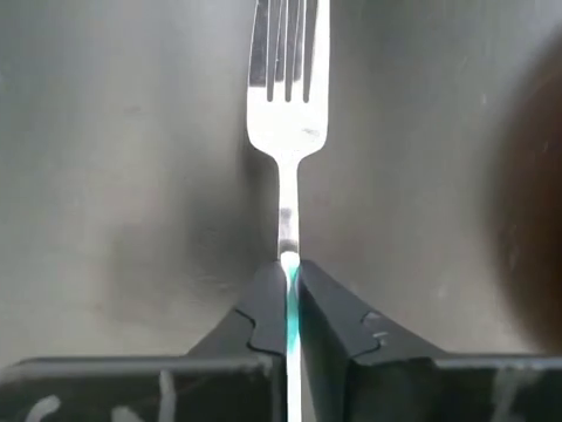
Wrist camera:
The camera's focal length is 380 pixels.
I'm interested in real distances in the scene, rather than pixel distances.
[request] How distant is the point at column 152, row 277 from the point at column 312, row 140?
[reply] around 3.0 in
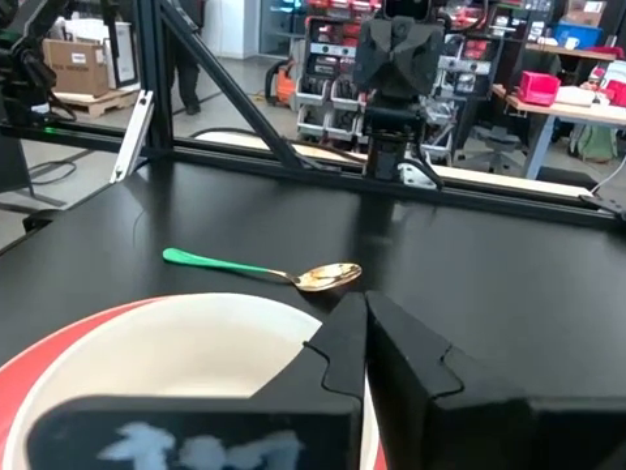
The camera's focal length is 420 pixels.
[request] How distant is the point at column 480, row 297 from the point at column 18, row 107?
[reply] around 29.0 in
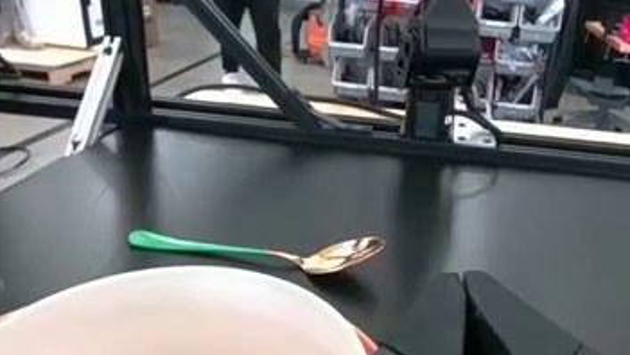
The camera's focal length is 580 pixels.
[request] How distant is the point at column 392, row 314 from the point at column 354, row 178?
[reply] around 9.2 in
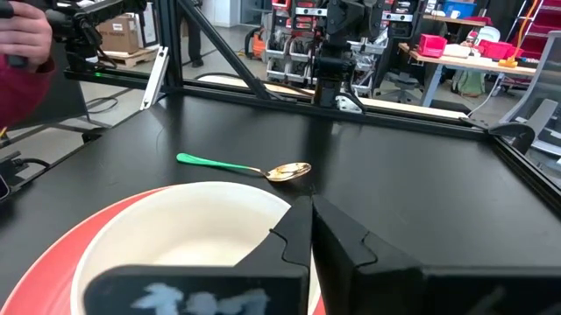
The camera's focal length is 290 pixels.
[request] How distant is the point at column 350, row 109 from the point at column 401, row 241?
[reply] around 14.6 in
